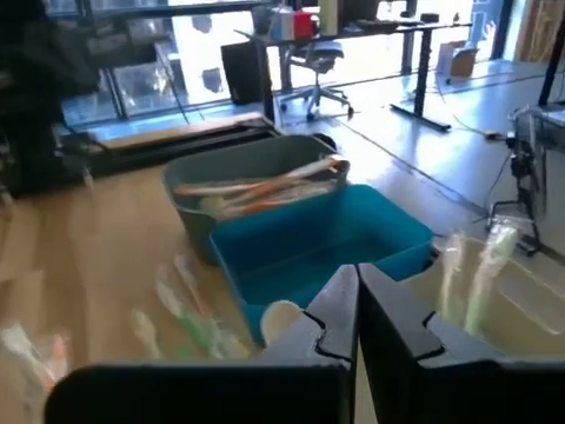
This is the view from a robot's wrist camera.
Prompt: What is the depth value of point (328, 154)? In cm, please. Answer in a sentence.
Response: Point (328, 154) sits 49.0 cm from the camera.

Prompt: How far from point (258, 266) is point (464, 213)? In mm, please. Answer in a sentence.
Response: Point (464, 213) and point (258, 266) are 1800 mm apart.

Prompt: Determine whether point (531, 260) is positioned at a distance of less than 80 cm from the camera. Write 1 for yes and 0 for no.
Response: 0

